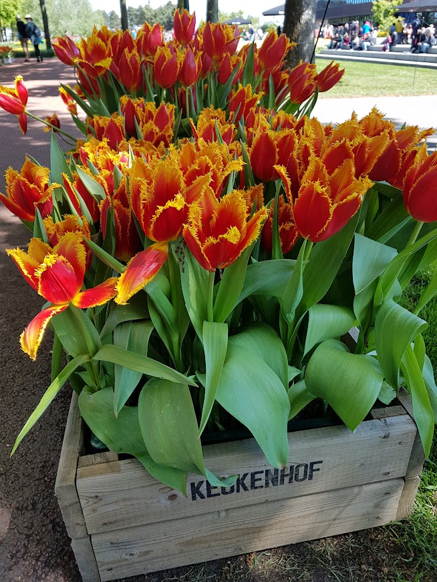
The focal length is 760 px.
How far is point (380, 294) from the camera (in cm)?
123.8
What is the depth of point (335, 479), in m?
1.382
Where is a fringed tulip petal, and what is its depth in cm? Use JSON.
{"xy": [141, 271], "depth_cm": 105.3}
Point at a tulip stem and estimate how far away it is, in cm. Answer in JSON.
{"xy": [51, 125], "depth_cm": 173.7}
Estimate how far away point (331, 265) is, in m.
1.218
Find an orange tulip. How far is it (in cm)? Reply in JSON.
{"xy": [57, 283], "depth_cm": 104.2}
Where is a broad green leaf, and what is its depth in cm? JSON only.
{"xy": [256, 401], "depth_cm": 117.1}
